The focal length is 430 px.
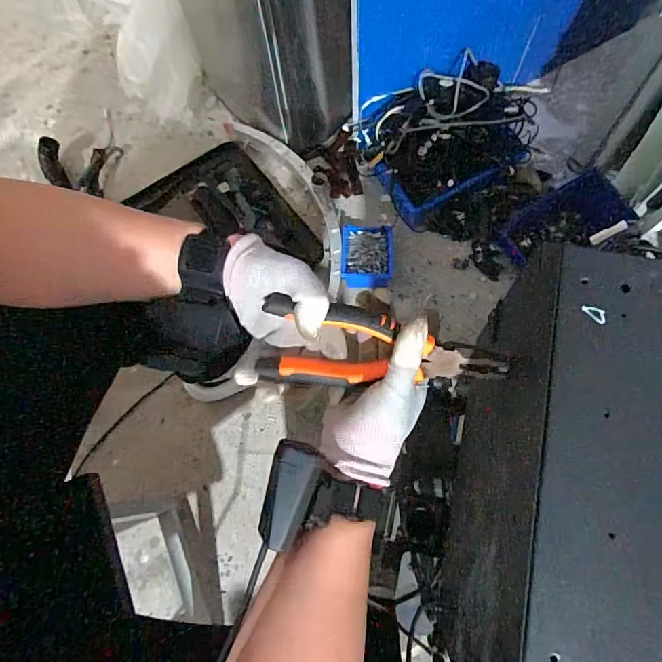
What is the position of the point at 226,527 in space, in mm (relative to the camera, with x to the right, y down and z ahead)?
(-193, 371, 811)

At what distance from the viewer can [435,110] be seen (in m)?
0.847

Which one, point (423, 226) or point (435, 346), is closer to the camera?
point (435, 346)

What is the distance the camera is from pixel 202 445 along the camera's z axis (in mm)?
868

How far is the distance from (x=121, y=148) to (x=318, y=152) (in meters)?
0.480

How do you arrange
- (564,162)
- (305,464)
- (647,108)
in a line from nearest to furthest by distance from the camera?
(305,464)
(647,108)
(564,162)

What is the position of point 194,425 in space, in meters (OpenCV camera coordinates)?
(-0.271, 0.192, 0.881)

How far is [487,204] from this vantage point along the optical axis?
2.914 feet

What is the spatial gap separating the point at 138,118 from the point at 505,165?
867 millimetres

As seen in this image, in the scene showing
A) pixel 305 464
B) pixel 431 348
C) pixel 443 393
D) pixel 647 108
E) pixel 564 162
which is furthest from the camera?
pixel 564 162

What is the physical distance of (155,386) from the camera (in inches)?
35.44

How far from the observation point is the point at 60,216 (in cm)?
33.7

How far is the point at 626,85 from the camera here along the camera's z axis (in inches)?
35.54

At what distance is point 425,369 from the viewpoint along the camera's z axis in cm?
34.3

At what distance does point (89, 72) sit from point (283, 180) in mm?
597

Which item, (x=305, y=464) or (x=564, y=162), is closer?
(x=305, y=464)

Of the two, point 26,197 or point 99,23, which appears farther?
point 99,23

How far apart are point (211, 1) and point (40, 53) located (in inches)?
20.46

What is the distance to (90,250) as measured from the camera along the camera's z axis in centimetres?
34.0

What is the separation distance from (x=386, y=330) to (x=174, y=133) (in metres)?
0.996

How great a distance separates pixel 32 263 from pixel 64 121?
1063 mm

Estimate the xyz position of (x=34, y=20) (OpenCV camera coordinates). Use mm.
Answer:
(-782, -822, 1252)

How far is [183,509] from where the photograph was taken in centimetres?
82.4
